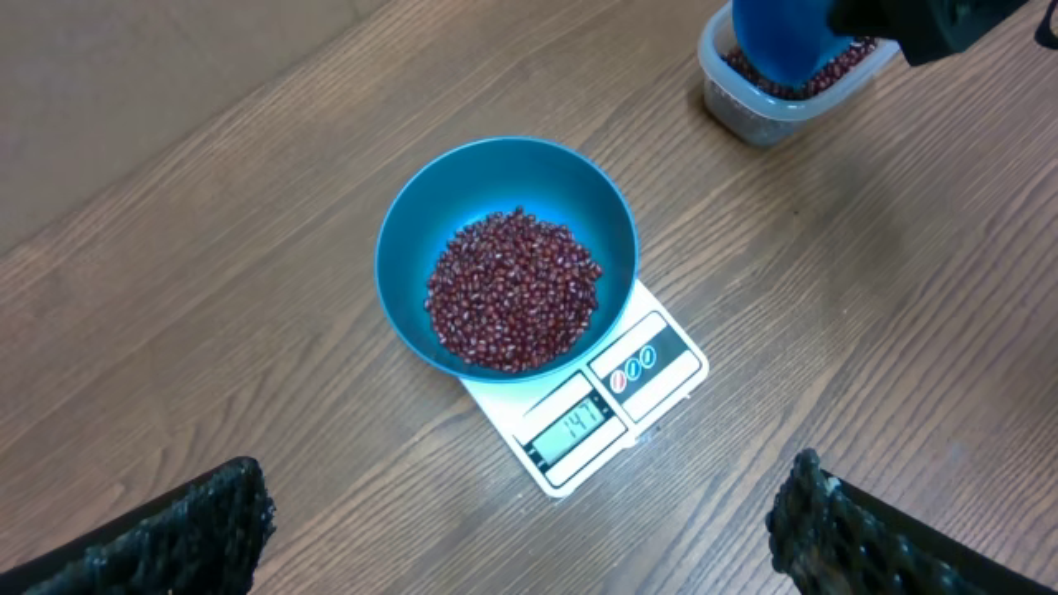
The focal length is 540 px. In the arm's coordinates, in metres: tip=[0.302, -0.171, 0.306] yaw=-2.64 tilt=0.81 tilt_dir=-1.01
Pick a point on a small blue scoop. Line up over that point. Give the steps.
Small blue scoop: at (787, 40)
Where the gripper would land: (553, 494)
Error right in the image: about 0.167 m
Error up in the image: about 0.301 m
Image right, in the arm's axes = (cos(yaw), sin(yaw)) = (cos(-2.64), sin(-2.64)) = (-0.877, -0.481)
Image up, in the arm's axes = (-sin(yaw), cos(yaw)) = (0.481, -0.877)
Move = error right * image right + error up * image up = 0.167 * (-0.877, -0.481) + 0.301 * (0.481, -0.877) = (-0.002, -0.344) m
Target = tip + move = (0.302, -0.171) + (-0.002, -0.344) = (0.300, -0.515) m
Length of the move = sqrt((-0.002)^2 + (-0.344)^2) = 0.344 m
Lined up before the move (within 0.02 m)? 0.344 >= 0.02, so no
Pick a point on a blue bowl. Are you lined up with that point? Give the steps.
Blue bowl: at (505, 172)
Where the gripper would land: (553, 494)
Error right in the image: about -0.033 m
Error up in the image: about 0.220 m
Image right, in the arm's axes = (cos(yaw), sin(yaw)) = (cos(-2.64), sin(-2.64)) = (-0.877, -0.481)
Image up, in the arm's axes = (-sin(yaw), cos(yaw)) = (0.481, -0.877)
Move = error right * image right + error up * image up = -0.033 * (-0.877, -0.481) + 0.220 * (0.481, -0.877) = (0.135, -0.177) m
Target = tip + move = (0.302, -0.171) + (0.135, -0.177) = (0.437, -0.348) m
Length of the move = sqrt(0.135^2 + (-0.177)^2) = 0.223 m
Lined up (within 0.02 m)? 0.223 >= 0.02, so no
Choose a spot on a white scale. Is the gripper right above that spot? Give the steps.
White scale: at (571, 415)
Where the gripper would land: (553, 494)
Error right in the image: about 0.013 m
Error up in the image: about 0.055 m
Image right, in the arm's axes = (cos(yaw), sin(yaw)) = (cos(-2.64), sin(-2.64)) = (-0.877, -0.481)
Image up, in the arm's axes = (-sin(yaw), cos(yaw)) = (0.481, -0.877)
Move = error right * image right + error up * image up = 0.013 * (-0.877, -0.481) + 0.055 * (0.481, -0.877) = (0.015, -0.054) m
Target = tip + move = (0.302, -0.171) + (0.015, -0.054) = (0.317, -0.225) m
Length of the move = sqrt(0.015^2 + (-0.054)^2) = 0.056 m
Lined up (within 0.02 m)? 0.056 >= 0.02, so no
